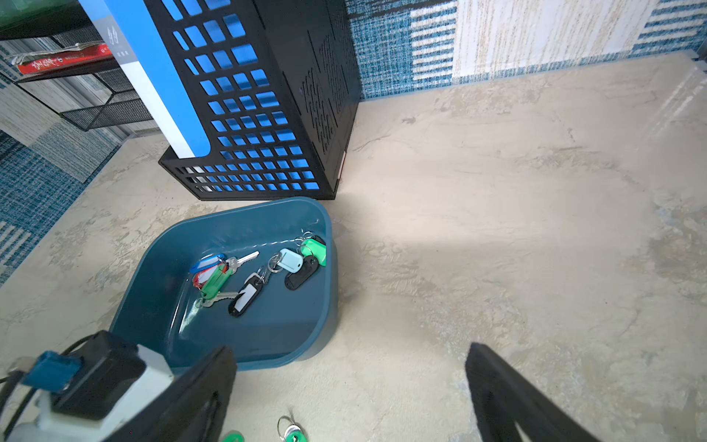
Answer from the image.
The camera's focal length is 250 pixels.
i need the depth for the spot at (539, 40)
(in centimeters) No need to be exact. The depth is 40 cm.
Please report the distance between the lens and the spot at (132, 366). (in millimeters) Roughly 151 mm.
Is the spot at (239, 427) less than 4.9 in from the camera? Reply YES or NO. NO.
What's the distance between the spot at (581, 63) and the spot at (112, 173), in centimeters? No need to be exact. 97 cm or so.
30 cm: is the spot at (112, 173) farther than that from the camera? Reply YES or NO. YES.
